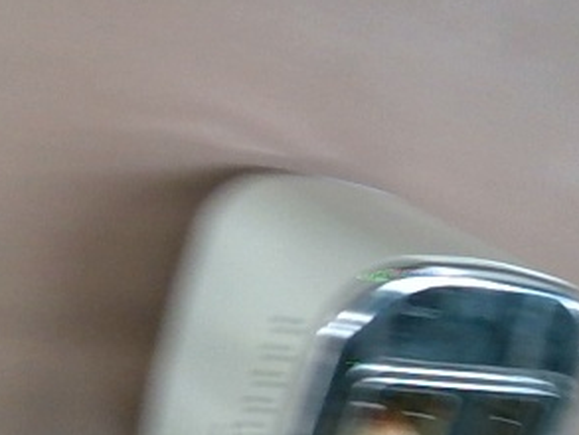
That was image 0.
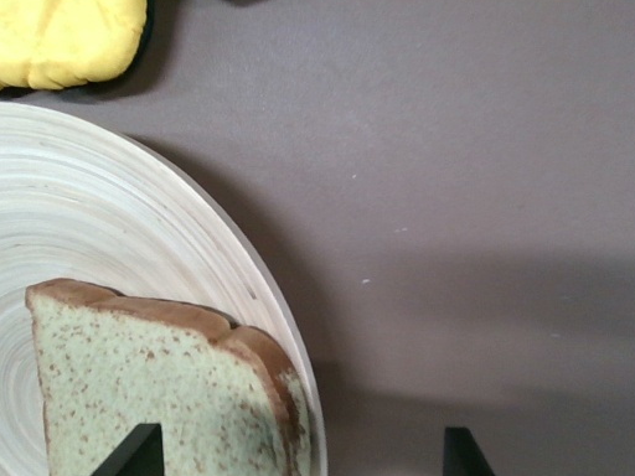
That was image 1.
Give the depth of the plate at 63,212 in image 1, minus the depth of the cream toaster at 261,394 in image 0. -12.4 cm
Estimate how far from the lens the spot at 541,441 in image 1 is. 20.3 cm
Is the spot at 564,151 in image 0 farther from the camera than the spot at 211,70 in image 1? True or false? true
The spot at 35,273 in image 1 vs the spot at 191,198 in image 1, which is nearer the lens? the spot at 191,198 in image 1
